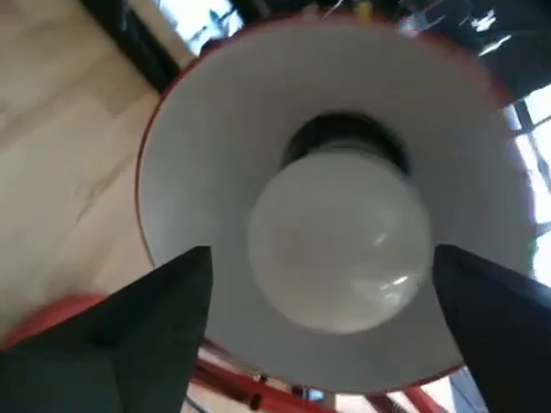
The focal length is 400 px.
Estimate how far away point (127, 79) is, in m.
0.546
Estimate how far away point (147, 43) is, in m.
0.585
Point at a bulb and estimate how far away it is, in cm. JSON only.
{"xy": [342, 250], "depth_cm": 11.6}
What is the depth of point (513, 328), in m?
0.073
